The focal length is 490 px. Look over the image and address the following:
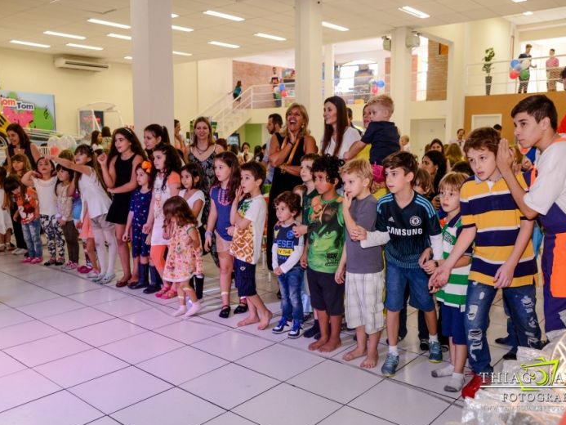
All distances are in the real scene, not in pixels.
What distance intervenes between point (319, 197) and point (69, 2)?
26.4 feet

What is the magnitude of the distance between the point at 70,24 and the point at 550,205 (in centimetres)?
1136

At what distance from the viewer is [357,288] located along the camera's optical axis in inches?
116

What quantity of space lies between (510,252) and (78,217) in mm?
4359

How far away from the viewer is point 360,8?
953 centimetres

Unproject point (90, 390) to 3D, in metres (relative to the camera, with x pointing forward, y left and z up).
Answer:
(2.74, 1.06, -0.98)

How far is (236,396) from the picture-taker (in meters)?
2.63

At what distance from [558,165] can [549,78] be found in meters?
12.4

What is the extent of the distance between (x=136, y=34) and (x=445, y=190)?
4472 millimetres

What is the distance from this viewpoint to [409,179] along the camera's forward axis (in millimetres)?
2757

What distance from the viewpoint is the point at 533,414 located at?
1.00 m

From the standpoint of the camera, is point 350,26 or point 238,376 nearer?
point 238,376

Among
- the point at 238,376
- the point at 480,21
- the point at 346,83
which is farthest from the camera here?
the point at 346,83

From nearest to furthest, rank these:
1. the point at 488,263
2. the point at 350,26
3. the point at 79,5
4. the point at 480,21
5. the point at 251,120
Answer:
the point at 488,263 → the point at 79,5 → the point at 350,26 → the point at 480,21 → the point at 251,120

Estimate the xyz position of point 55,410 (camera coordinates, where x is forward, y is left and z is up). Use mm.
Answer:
(2533, 1158, -1007)

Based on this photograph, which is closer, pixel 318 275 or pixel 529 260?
pixel 529 260

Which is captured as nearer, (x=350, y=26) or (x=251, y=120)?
(x=350, y=26)

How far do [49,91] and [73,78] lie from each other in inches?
36.4

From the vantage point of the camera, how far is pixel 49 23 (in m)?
10.9

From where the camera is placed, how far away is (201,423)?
93.5 inches

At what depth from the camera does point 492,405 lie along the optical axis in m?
1.09

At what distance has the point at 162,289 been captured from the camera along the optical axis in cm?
449

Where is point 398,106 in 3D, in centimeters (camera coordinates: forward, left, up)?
(1167, -277, 255)
